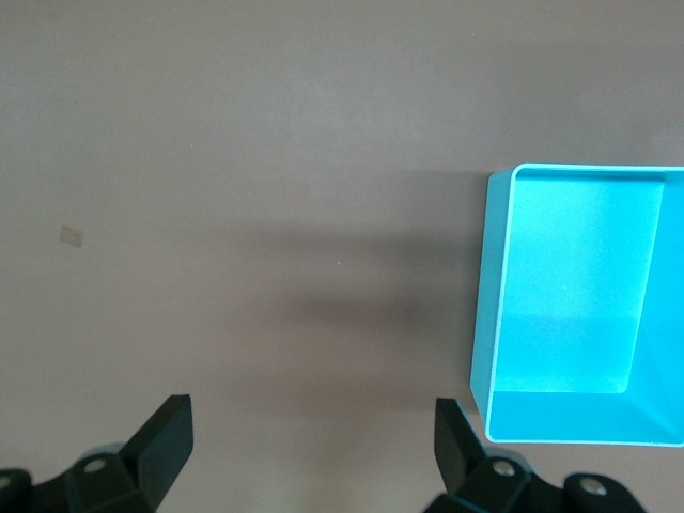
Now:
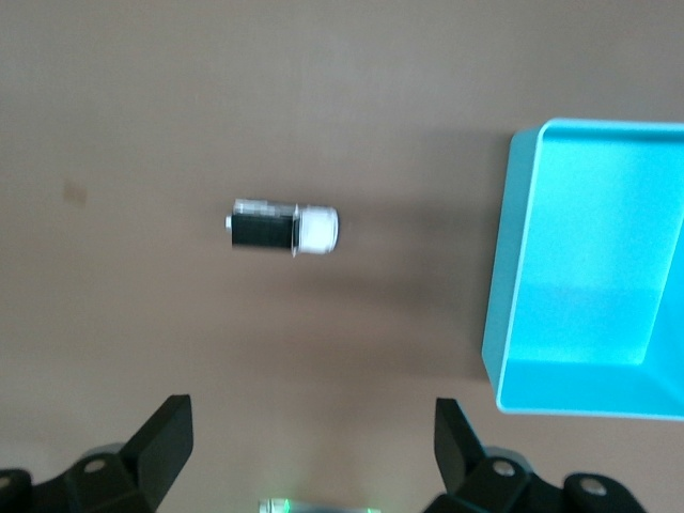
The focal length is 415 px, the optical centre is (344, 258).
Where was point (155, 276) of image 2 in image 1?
[149, 313]
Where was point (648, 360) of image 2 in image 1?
[631, 388]
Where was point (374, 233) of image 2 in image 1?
[362, 268]
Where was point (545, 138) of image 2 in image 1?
[519, 178]
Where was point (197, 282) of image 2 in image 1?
[190, 318]
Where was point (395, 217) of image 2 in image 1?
[383, 253]
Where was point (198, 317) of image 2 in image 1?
[190, 353]
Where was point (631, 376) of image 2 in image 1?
[615, 405]
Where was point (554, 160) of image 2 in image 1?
[529, 199]
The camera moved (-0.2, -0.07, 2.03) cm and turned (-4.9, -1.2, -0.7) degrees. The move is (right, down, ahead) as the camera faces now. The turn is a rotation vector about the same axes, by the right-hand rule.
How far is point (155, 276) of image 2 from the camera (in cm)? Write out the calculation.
Match in image 1: (149, 313)
Lens distortion: small
Without the rotation = (149, 313) rotated by (4.9, 1.2, 0.7) degrees = (160, 275)
Parallax in x = 160 - 155 = 5 px, too small to triangulate
Depth by eye ≈ 55.5 cm
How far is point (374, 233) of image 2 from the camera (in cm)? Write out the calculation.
Match in image 1: (362, 268)
Lens distortion: small
Without the rotation = (362, 268) rotated by (4.9, 1.2, 0.7) degrees = (371, 233)
Parallax in x = 371 - 374 = -3 px, too small to triangulate
Depth by eye ≈ 52.7 cm
